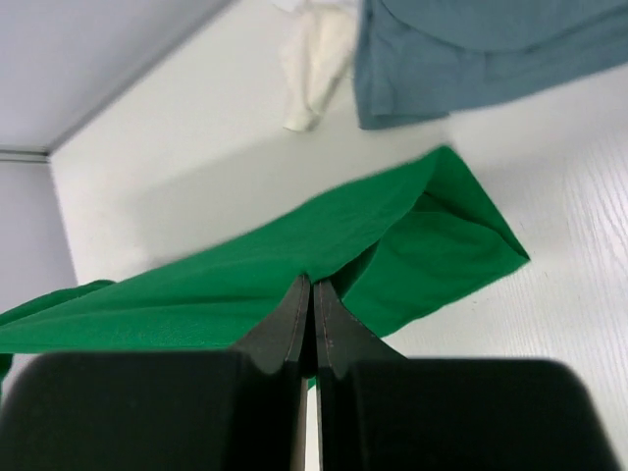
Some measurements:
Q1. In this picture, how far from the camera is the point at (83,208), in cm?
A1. 77.7 centimeters

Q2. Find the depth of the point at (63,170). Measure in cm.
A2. 81.0 centimeters

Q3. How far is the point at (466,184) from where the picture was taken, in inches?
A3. 14.4 inches

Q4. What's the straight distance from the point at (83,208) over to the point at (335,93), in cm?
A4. 61.1 centimeters

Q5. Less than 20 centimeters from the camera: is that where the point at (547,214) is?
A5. no

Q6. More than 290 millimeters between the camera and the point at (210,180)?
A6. yes

